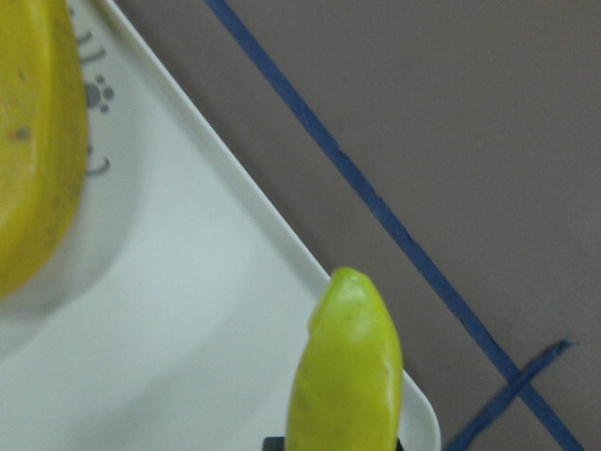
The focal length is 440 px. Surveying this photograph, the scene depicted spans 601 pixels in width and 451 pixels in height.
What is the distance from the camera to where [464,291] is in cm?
25.3

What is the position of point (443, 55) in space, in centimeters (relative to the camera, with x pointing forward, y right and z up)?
(26.3, 8.6, 10.4)

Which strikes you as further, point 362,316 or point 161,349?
point 161,349

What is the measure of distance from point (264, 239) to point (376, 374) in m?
0.132

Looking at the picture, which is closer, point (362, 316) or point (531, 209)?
point (362, 316)

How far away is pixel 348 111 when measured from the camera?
0.255 metres

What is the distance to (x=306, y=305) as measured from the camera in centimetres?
24.1

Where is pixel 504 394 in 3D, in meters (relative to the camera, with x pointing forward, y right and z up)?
(0.250, 0.117, -0.095)

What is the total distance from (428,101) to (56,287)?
0.761 feet

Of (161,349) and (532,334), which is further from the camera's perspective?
(532,334)

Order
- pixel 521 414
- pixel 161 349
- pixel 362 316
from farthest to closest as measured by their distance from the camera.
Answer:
1. pixel 521 414
2. pixel 161 349
3. pixel 362 316

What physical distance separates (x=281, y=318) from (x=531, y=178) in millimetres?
171

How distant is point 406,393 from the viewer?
243 millimetres

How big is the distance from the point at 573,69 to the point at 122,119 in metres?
0.273

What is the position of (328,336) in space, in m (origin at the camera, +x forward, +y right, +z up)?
(0.126, 0.008, -0.031)

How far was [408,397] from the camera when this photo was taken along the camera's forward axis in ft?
0.798

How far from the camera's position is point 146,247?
0.233 metres

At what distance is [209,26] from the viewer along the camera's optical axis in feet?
0.820

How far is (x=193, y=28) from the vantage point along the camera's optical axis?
0.249 metres

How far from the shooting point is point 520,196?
10.29 inches

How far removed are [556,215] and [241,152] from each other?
7.52 inches

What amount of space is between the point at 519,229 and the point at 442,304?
66 mm

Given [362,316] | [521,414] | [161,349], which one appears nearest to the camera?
[362,316]
